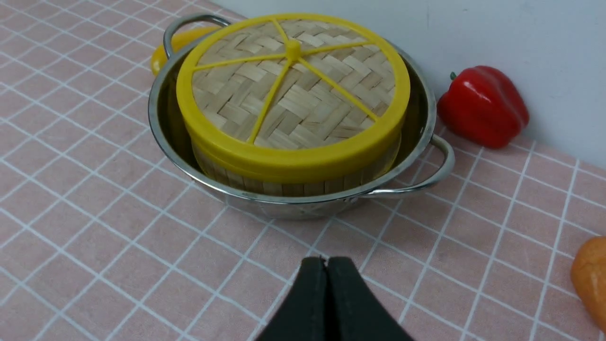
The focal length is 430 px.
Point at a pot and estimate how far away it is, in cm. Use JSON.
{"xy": [285, 207], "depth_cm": 35.6}
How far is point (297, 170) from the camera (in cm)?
35.0
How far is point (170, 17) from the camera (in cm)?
67.8
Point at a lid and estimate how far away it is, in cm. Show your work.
Pixel: (293, 114)
Opposite edges: (177, 98), (408, 98)
Size in pixels = 408 − 177 = 231 px
Actual size ≈ 21.4 cm
Distance from the camera = focal length × actual size / size in pixels = 430 × 21.4 / 231 = 39.8 cm
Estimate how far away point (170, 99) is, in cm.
43.9
